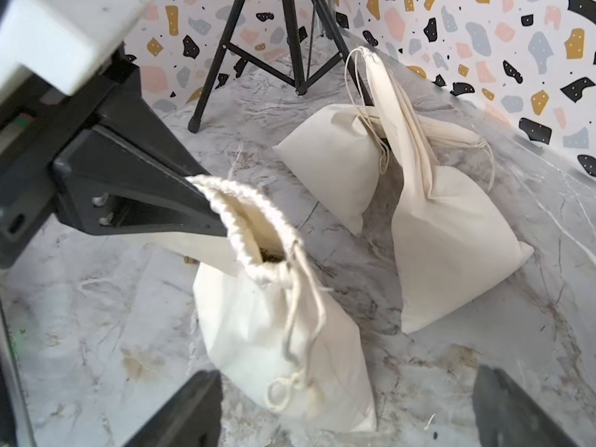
what sideways move puts the gripper in line with the bag at 460,250? (in millimeters) Leave out the unit. Positive means right. 114
Left or right of the claw is the pale drawstring at 290,275? left
Estimate how much forward motion is left before the fingertips draw even with the bag at 460,250. (in millimeters) Leave out the unit. 250
Forward distance along the tool axis, fingertips to the pale drawstring at 290,275? (in millimeters) Leave out the unit. 58
